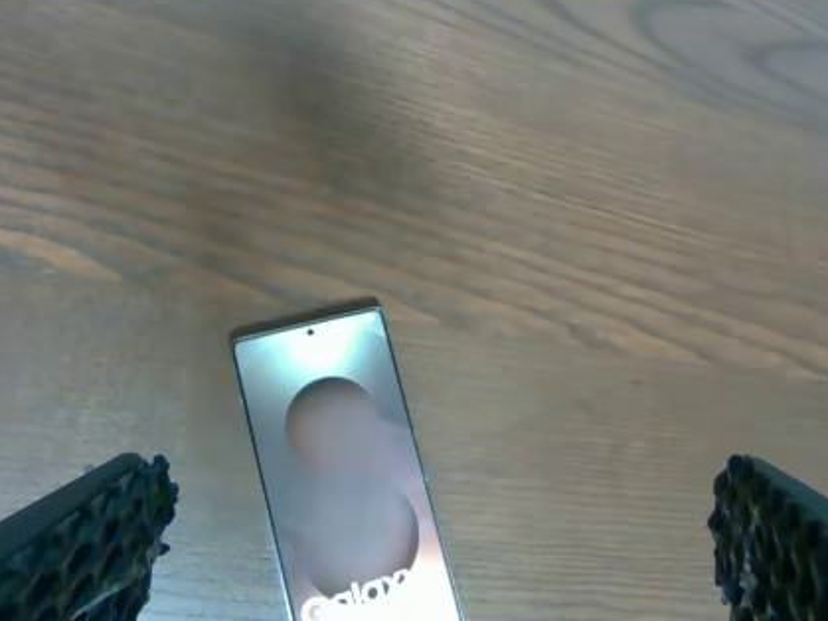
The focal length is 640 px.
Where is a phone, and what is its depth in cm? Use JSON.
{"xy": [362, 560], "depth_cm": 30.1}
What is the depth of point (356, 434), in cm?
31.3
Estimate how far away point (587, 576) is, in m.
0.346
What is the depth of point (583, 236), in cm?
40.0
